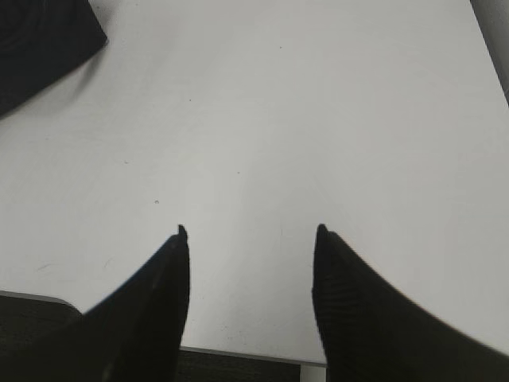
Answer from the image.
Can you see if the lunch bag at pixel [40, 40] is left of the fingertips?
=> yes
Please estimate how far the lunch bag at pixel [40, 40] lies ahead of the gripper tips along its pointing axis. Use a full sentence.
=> Counting only the direction the gripper points, the lunch bag at pixel [40, 40] is ahead of the jaw tips by 0.328 m.
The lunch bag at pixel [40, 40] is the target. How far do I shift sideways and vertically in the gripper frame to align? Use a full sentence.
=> To line the gripper up with the lunch bag at pixel [40, 40] in its own frame, it should move 0.210 m to the left and 0.034 m up.
